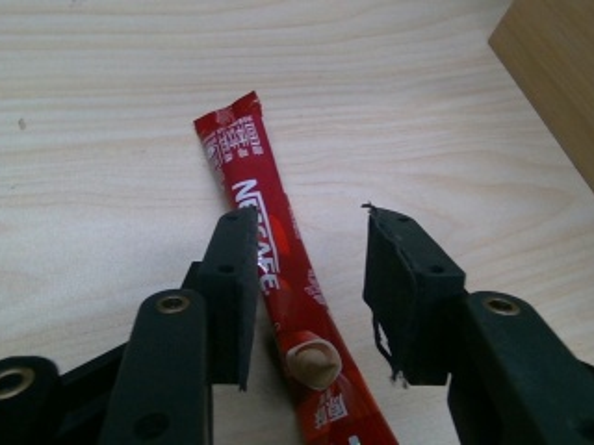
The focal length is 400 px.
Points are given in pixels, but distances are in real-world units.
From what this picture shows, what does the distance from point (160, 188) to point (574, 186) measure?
16.7cm

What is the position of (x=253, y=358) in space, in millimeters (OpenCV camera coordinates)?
(-13, 40, 116)

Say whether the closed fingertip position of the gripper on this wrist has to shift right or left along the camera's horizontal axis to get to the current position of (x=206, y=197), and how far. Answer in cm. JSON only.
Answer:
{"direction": "left", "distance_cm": 3.7}

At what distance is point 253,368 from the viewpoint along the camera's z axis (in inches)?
4.53

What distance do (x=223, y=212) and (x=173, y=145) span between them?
0.04 metres

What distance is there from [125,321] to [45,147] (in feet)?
0.24

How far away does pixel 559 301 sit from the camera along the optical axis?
0.14m

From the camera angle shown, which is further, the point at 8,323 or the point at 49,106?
the point at 49,106

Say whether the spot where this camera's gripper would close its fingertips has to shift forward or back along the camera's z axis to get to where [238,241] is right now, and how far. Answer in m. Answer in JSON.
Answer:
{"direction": "back", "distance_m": 0.031}

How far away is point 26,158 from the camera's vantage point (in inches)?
5.44

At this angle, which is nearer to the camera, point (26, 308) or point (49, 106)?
point (26, 308)

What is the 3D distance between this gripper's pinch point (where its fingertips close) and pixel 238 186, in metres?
0.03

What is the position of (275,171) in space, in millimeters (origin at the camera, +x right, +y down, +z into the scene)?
(-7, -16, 127)

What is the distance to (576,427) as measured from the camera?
0.05 meters

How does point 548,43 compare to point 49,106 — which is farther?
point 548,43

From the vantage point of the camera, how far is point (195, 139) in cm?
15.4

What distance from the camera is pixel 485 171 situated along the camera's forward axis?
168 mm

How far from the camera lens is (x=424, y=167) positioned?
0.16m

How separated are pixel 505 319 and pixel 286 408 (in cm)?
6.8

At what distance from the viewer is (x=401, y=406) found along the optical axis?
116 mm

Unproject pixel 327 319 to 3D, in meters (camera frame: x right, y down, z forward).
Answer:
(0.007, 0.024, 0.098)

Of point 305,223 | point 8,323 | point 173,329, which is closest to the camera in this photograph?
point 173,329

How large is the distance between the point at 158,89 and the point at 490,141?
14.3 cm

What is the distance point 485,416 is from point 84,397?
62 millimetres

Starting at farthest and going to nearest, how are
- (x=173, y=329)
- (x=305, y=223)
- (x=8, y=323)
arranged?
(x=305, y=223) > (x=8, y=323) > (x=173, y=329)

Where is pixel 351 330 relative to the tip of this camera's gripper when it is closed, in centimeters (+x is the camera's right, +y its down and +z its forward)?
(1.2, 2.6, 1.2)

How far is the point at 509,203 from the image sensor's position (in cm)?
16.2
